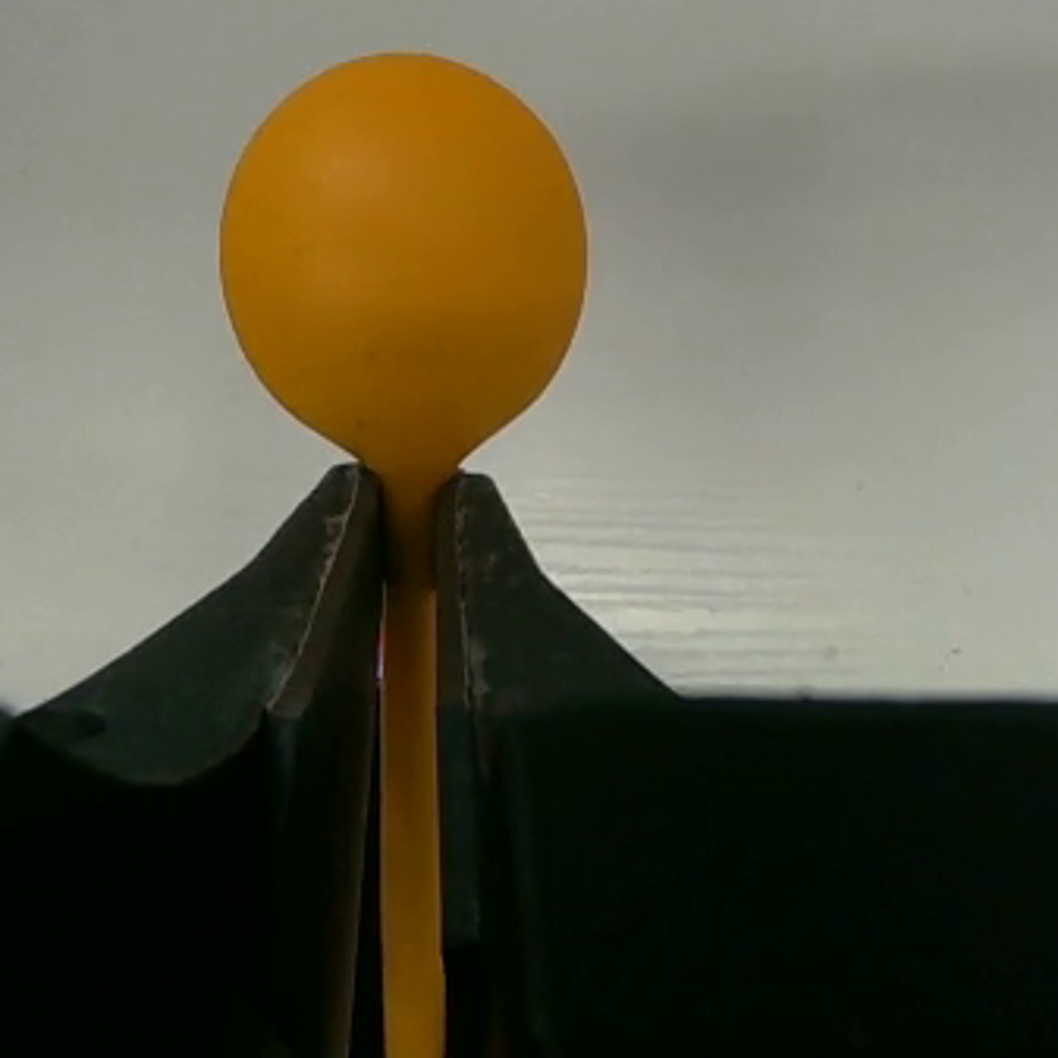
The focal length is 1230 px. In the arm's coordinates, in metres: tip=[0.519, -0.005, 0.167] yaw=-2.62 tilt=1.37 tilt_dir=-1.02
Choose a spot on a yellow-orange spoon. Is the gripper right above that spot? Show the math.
Yellow-orange spoon: at (403, 246)
Going straight down, the gripper lands at: (413, 497)
Offset right in the image ≈ 0.004 m
Offset up in the image ≈ 0.016 m
Image right, in the arm's axes = (cos(yaw), sin(yaw)) = (cos(-2.62), sin(-2.62)) = (-0.867, -0.498)
Image up, in the arm's axes = (-sin(yaw), cos(yaw)) = (0.498, -0.867)
Move = offset right × image right + offset up × image up = 0.004 × (-0.867, -0.498) + 0.016 × (0.498, -0.867) = (0.004, -0.016) m
New position = tip + move = (0.519, -0.005) + (0.004, -0.016) = (0.523, -0.021) m
Length of the move = √(0.004² + (-0.016)²) = 0.016 m
Lined up (within 0.02 m)? 0.016 < 0.02, so yes
